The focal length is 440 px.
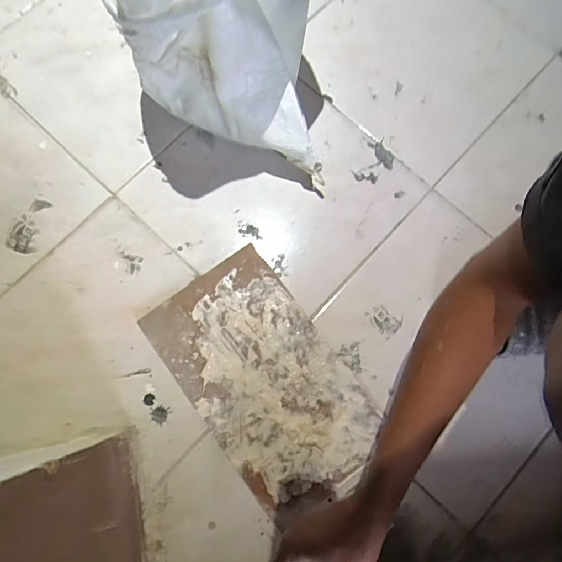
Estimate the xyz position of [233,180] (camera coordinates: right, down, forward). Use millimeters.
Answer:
(-65, -138, 601)

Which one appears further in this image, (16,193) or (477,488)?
(16,193)

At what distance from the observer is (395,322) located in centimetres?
56.0

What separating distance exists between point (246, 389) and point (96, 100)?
0.464 meters

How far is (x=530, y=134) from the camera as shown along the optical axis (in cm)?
63.7

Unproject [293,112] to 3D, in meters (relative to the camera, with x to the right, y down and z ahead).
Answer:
(0.015, -0.203, 0.528)

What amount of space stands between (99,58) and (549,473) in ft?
2.679

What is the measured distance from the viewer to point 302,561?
1.317ft

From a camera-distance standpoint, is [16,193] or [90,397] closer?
[90,397]

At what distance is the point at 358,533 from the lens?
0.392m

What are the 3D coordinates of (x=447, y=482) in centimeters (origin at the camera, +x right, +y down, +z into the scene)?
(19.8, 23.9, 52.1)

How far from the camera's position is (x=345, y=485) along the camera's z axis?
0.510 m

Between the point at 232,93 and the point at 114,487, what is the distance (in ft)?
1.462

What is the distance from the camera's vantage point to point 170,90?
1.851 ft

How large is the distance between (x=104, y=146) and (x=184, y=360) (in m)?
0.320

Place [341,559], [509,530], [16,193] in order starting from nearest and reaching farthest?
[341,559], [509,530], [16,193]

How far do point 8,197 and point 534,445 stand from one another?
0.740m

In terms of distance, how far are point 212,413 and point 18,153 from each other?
441 millimetres

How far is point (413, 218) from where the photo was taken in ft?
1.948

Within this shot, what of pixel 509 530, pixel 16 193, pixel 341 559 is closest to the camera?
pixel 341 559

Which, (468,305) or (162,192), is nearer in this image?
(468,305)

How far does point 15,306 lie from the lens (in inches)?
21.74

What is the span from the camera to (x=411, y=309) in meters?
0.564
